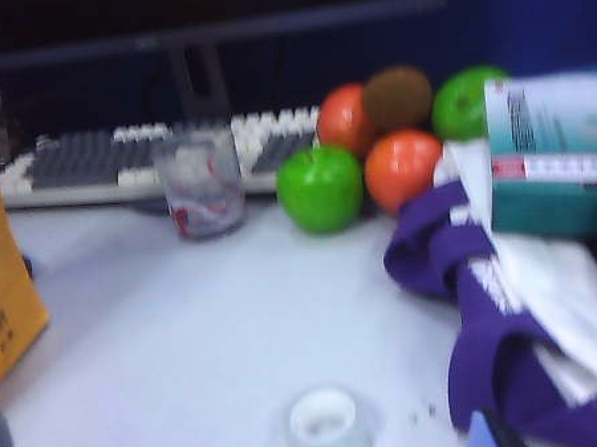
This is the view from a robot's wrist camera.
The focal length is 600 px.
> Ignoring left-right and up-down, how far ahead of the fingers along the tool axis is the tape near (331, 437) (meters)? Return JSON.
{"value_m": 0.146}
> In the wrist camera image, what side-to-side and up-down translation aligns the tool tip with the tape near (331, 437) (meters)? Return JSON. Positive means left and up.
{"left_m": -0.024, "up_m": -0.206}
